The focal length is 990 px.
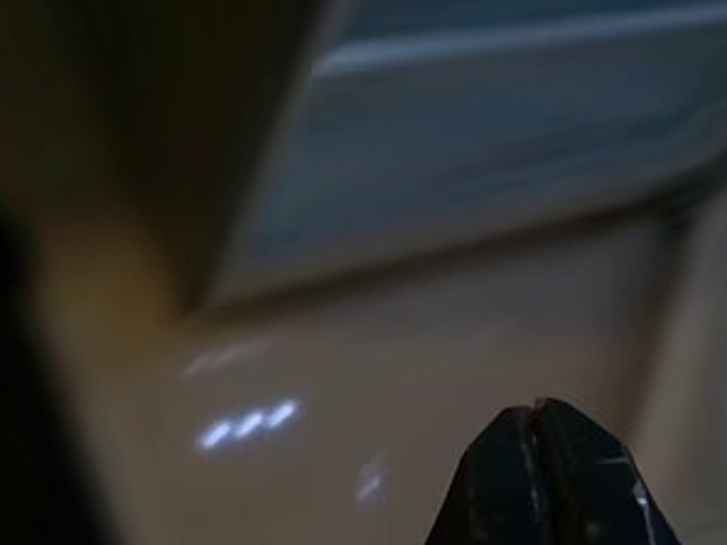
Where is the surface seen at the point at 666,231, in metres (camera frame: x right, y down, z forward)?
(0.273, -0.037, 0.869)

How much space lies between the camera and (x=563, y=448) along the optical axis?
8.4 cm

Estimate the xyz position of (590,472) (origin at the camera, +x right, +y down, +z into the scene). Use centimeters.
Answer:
(1.9, 1.7, 8.0)

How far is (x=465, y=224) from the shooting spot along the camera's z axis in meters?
0.81

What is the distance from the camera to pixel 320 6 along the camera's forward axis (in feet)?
1.34

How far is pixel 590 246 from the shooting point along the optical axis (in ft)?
2.78

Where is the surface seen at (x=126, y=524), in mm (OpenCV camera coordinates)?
(-150, 161, 635)

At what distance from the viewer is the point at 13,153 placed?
0.83 metres

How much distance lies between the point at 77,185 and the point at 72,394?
204mm

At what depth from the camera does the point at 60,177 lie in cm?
82.6

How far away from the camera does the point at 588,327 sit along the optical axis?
2.662ft

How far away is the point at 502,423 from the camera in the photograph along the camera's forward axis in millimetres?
90

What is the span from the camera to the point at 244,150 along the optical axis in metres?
0.52
